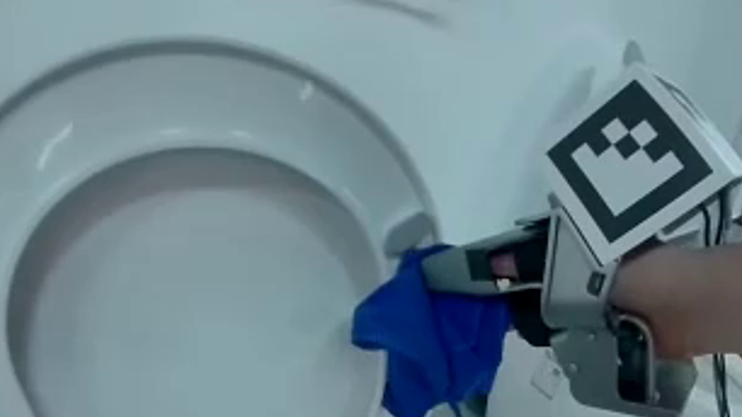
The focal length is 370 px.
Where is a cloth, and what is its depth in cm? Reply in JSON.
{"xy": [440, 343], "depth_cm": 25.8}
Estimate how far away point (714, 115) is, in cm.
148.6
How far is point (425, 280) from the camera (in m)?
0.262
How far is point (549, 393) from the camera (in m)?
0.762
